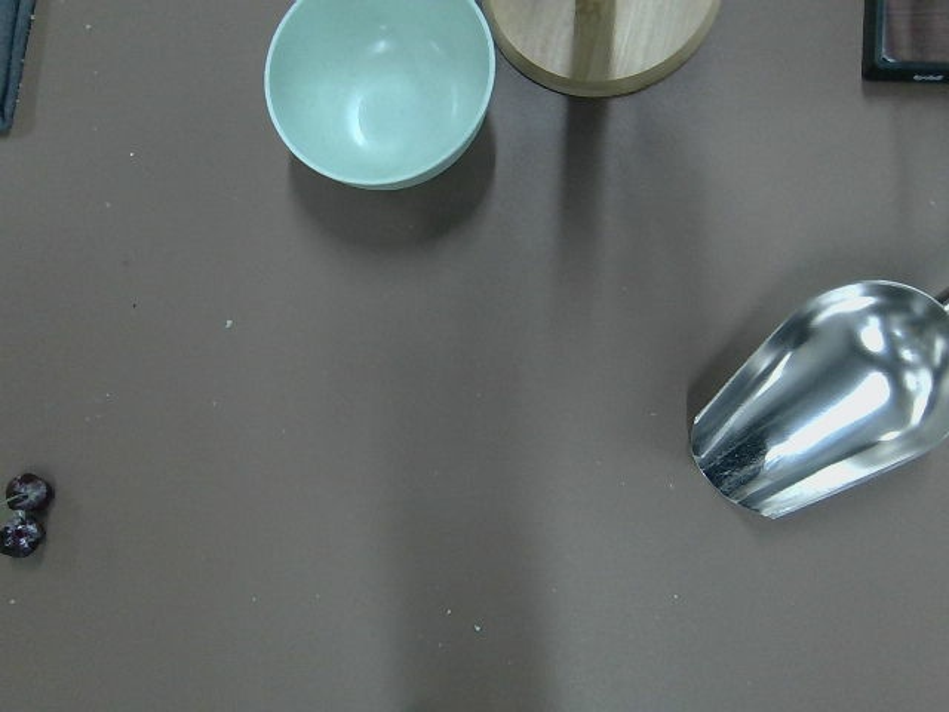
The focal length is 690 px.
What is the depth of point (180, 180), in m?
0.458
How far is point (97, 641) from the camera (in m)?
0.438
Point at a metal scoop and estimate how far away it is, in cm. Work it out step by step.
Location: (841, 399)
Edges: (790, 318), (864, 480)
Apparent size = √((864 − 790)² + (480 − 318)²) = 178 px
Actual size ≈ 9.5 cm
Depth = focal length × actual size ÷ apparent size = 690 × 9.5 ÷ 178 = 36.8 cm
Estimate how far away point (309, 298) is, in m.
0.440
